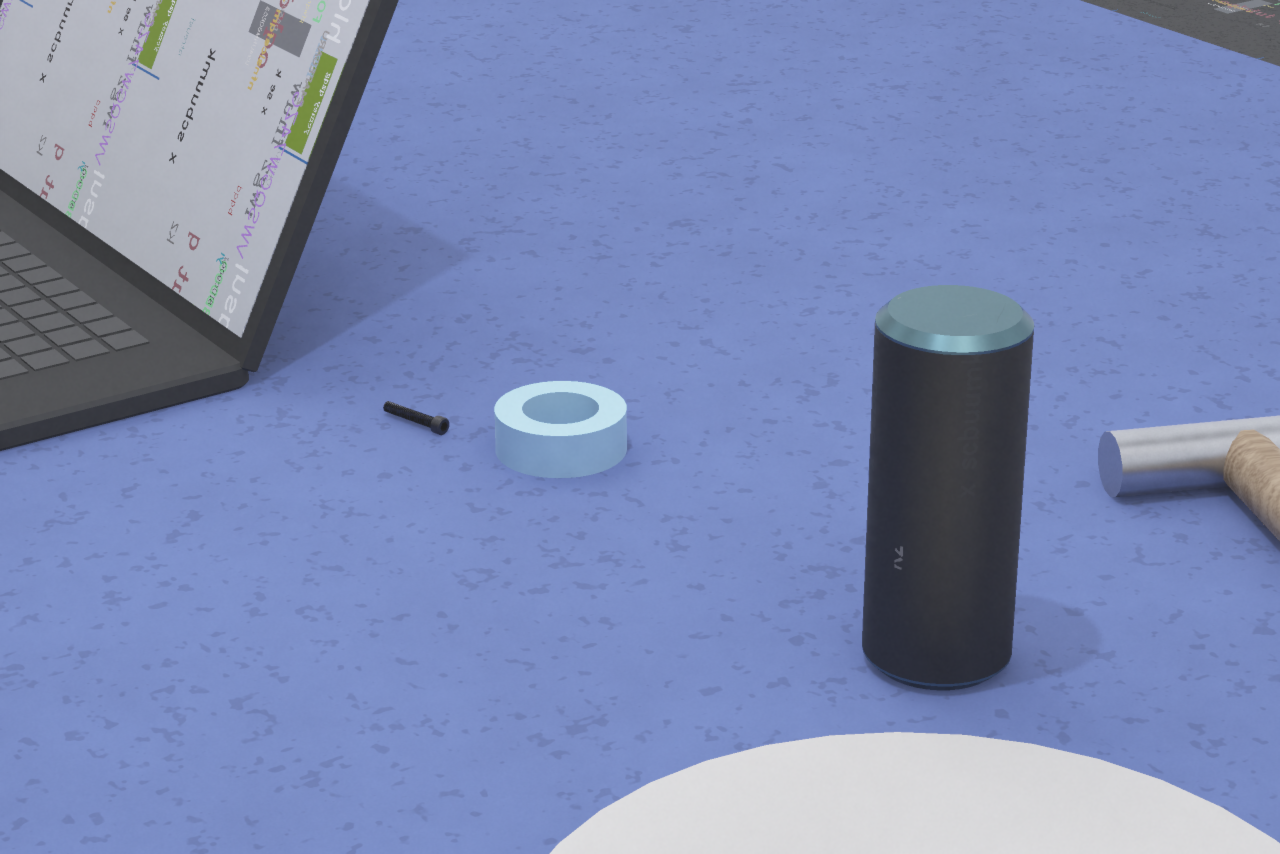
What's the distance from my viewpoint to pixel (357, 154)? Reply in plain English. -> 1.421 metres from the camera.
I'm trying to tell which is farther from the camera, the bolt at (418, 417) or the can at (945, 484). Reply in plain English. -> The bolt is more distant.
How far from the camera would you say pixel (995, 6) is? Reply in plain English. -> The depth is 1.686 metres.
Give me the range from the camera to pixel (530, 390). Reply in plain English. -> Pixel (530, 390) sits about 1.089 metres away.
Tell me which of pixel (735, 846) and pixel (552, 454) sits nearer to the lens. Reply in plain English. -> pixel (735, 846)
